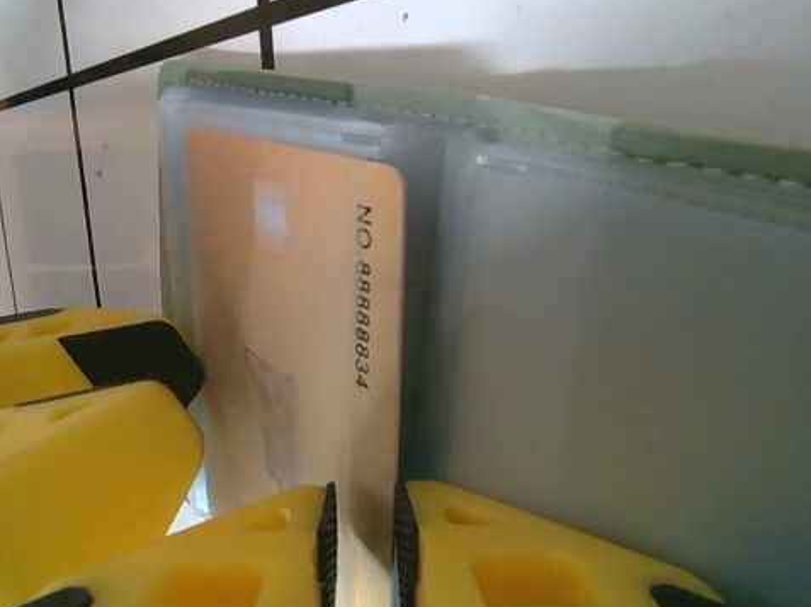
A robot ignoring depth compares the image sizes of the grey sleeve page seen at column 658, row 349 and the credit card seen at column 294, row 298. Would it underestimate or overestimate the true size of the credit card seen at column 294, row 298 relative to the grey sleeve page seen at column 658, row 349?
Underestimate
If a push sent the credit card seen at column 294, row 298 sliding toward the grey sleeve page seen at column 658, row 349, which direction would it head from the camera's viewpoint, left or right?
Right
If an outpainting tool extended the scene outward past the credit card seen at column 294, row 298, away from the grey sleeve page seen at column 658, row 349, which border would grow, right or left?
Left
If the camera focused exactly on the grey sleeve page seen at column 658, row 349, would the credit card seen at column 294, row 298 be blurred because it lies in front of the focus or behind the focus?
Behind the focus
